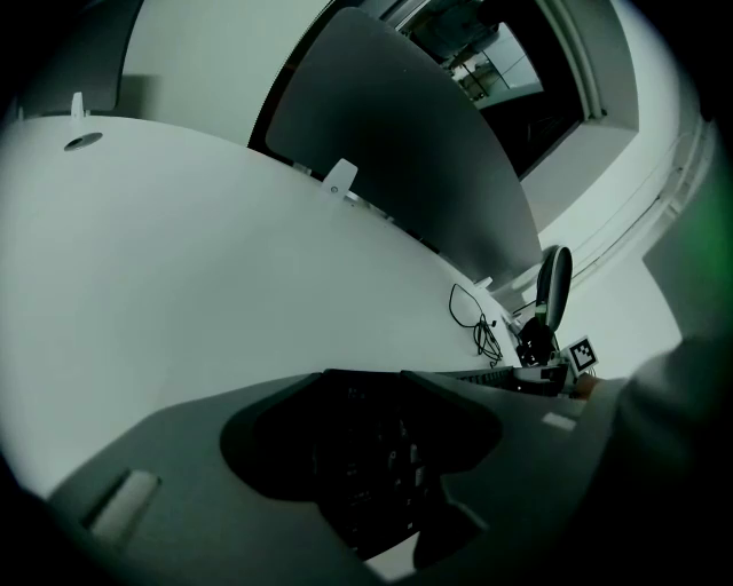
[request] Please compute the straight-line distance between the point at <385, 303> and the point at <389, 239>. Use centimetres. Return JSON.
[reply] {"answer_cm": 15.0}
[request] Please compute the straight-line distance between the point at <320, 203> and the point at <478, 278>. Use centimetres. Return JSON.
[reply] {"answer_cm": 53.8}
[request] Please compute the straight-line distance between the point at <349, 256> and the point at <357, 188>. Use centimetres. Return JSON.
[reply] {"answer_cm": 15.4}
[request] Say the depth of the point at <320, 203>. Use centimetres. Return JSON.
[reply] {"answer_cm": 23.2}
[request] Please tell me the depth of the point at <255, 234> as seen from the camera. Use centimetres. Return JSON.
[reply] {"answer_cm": 14.0}
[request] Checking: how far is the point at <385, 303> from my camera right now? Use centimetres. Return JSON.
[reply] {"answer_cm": 19.4}
